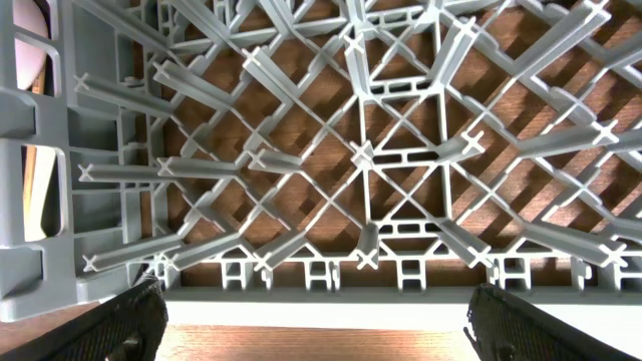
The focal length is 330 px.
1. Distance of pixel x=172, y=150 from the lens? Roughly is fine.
Maybe 28 cm.
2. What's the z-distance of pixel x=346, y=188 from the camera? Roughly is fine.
25 cm, roughly.
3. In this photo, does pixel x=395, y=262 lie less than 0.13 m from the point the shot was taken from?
no
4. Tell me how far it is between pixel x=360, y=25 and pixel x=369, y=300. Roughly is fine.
Estimated: 19 cm.
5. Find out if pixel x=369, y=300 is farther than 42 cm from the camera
no
